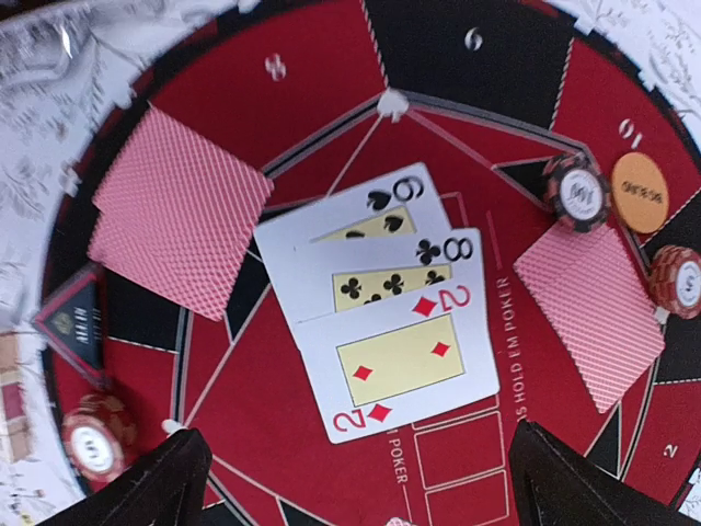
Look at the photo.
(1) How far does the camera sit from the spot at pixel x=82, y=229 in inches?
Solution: 6.8 inches
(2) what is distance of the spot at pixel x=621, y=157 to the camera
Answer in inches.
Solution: 6.8 inches
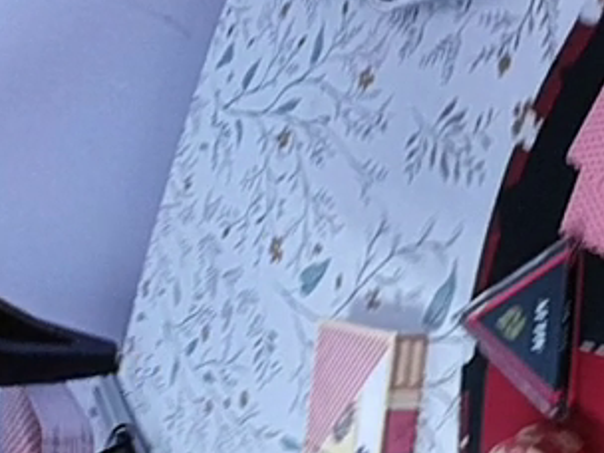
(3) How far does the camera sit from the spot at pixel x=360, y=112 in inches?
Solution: 15.1 inches
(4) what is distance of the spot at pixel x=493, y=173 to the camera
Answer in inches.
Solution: 11.3 inches
